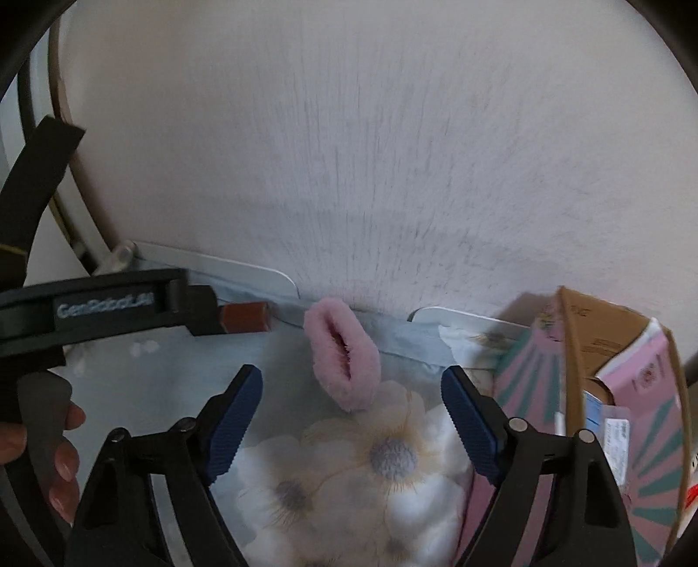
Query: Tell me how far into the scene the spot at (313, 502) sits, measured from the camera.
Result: ~141 mm.
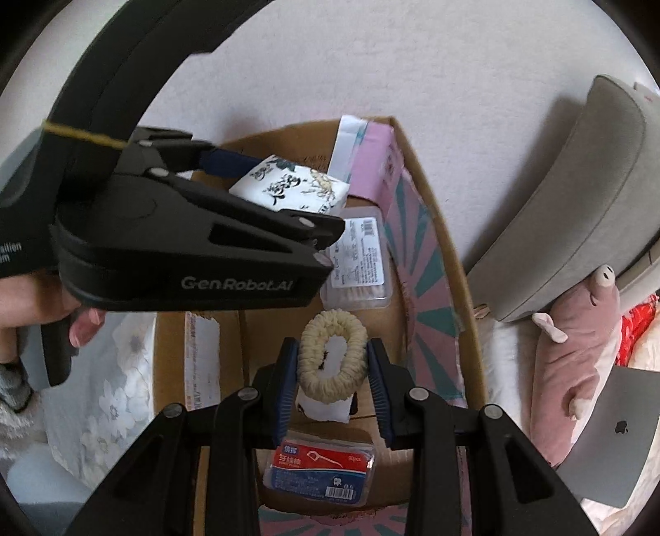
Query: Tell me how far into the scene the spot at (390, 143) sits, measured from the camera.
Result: ~189 mm.
